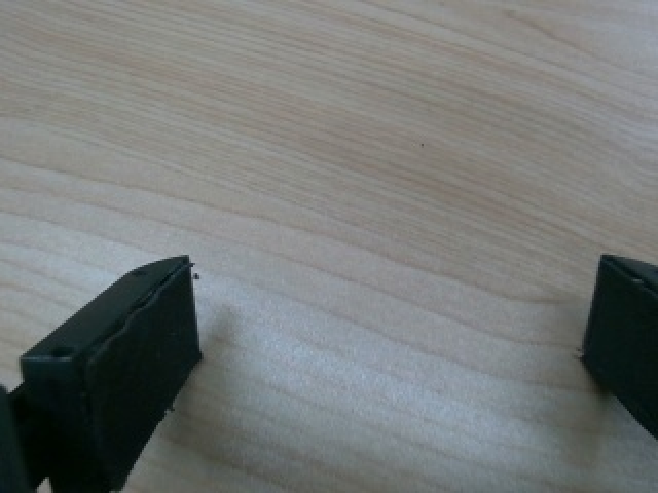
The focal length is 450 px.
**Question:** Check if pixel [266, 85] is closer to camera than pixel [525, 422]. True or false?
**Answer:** False

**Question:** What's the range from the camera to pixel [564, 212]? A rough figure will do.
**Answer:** 0.11m.

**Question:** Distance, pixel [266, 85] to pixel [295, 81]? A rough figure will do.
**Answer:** I get 0.01m.

